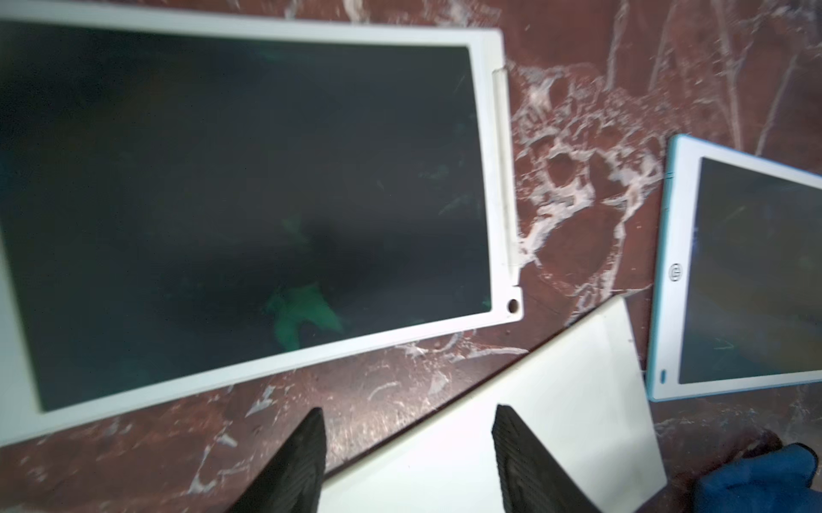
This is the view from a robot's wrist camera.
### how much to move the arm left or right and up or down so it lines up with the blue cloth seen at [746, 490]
right: 28.3 centimeters / down: 18.7 centimeters

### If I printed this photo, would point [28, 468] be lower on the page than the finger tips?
yes

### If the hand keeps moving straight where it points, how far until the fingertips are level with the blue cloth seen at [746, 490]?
6.9 centimeters

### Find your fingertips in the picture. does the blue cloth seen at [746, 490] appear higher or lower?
lower

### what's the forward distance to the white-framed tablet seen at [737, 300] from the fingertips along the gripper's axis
13.9 centimeters

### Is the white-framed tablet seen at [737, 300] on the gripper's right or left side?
right

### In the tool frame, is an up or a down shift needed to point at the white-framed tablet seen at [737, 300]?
down

